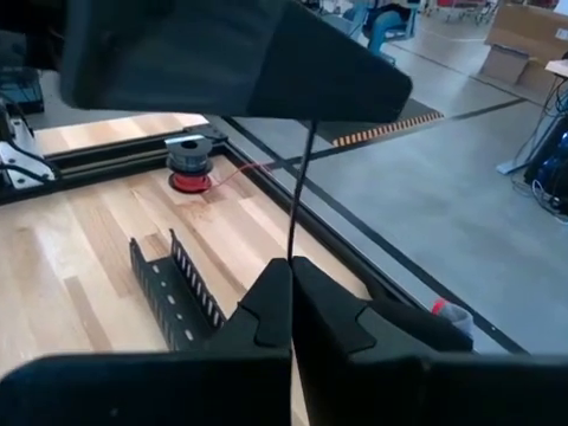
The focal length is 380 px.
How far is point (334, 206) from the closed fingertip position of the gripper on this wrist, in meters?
1.99

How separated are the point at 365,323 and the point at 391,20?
13.150ft

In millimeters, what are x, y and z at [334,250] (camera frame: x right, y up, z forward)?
(68, -51, 529)

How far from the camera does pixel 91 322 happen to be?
1.240 ft

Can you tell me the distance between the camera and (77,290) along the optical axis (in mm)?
403

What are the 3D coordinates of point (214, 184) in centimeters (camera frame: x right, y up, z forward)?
(-11.2, 4.6, 60.5)

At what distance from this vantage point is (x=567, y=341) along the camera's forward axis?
1.69m

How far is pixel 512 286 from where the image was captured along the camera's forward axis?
1.88 m

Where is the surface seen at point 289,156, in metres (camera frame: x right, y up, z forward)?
(0.029, 0.351, 2.388)

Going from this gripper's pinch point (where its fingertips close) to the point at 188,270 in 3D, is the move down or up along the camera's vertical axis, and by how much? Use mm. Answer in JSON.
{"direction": "down", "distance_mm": 47}

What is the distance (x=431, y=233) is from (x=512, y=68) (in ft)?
10.39

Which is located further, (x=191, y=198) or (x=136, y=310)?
(x=191, y=198)

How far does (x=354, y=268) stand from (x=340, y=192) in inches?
67.91

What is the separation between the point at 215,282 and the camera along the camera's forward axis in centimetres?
45.2

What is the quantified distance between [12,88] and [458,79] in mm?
4249

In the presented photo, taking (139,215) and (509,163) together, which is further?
(509,163)

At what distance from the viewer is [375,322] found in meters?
0.07

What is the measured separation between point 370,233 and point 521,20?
358.0 centimetres

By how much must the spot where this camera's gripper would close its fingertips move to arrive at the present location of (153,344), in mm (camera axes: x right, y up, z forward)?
(-134, -114, 265)

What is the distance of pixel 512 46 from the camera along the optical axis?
418.9cm

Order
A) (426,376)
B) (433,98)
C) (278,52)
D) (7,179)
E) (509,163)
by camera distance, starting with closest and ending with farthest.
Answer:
(426,376), (278,52), (7,179), (509,163), (433,98)

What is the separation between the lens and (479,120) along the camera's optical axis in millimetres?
3516

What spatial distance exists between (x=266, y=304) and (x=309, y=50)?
0.200ft

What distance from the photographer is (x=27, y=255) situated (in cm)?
42.5

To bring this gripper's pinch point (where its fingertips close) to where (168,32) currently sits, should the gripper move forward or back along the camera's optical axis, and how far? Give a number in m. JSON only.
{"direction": "back", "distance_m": 0.027}

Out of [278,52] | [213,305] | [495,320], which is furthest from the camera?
[495,320]

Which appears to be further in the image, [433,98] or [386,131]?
[433,98]
